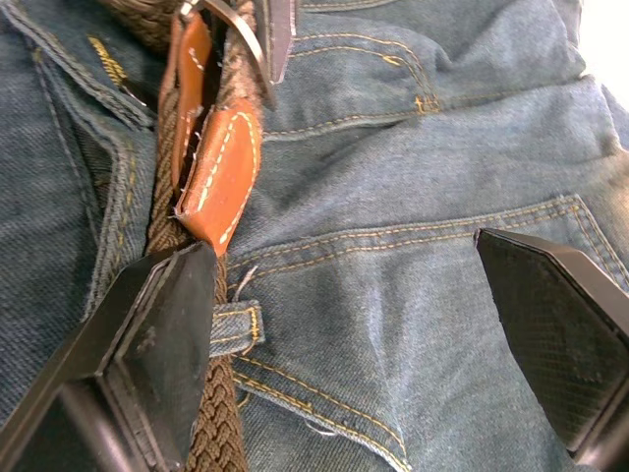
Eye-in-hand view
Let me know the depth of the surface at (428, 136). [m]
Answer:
The depth is 0.180 m.
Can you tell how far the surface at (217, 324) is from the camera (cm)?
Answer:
Roughly 11.0 cm.
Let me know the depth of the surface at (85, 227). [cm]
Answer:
It's about 10.5 cm away.
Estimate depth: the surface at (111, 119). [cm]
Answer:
About 11.0 cm from the camera.
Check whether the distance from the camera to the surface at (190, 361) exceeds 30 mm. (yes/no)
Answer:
yes
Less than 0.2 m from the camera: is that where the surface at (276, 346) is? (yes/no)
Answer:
yes
